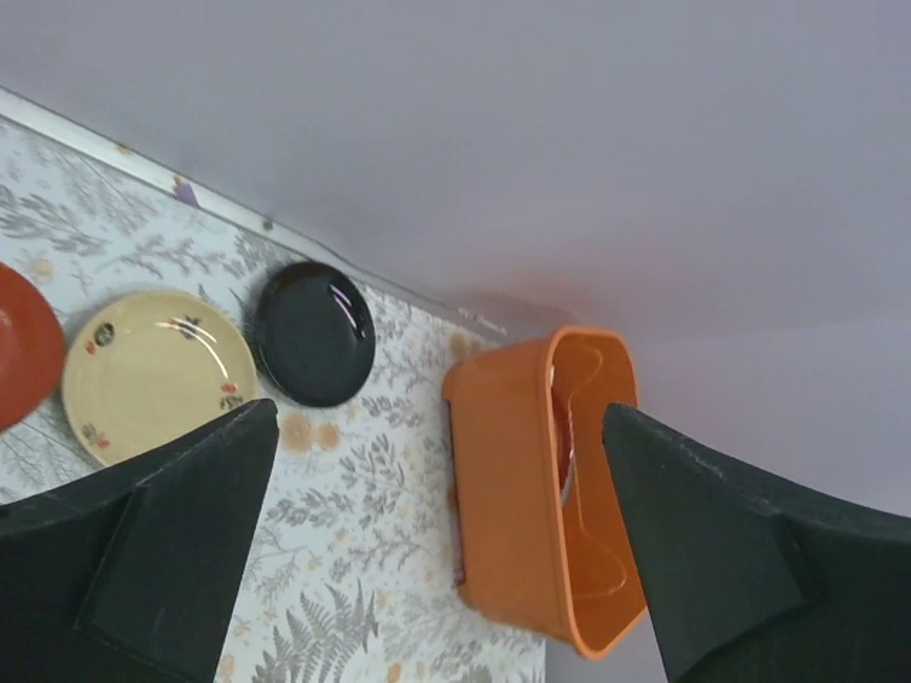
(1) lateral offset of the cream plate seen at column 160, row 363 from the gripper fingers?
Solution: Left: 0.228 m
(2) gripper pushed 0.1 m where it points... still short of the black plate seen at column 315, row 337? Yes or no?
Solution: Yes
(3) Check: the black plate seen at column 315, row 337 lies to the left of the end effector? Yes or no?
Solution: Yes
(4) How far to go forward till I'm level with the cream plate seen at column 160, row 363?
Solution: 0.192 m
